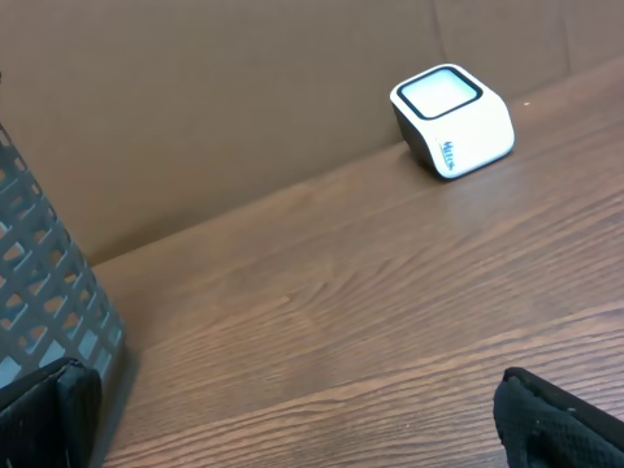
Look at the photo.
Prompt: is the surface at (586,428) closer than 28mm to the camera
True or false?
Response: false

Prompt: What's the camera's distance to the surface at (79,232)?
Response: around 70.1cm

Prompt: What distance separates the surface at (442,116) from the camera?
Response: around 44.8cm

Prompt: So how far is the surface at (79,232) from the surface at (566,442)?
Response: around 76.7cm

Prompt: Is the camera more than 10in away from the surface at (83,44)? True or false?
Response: true

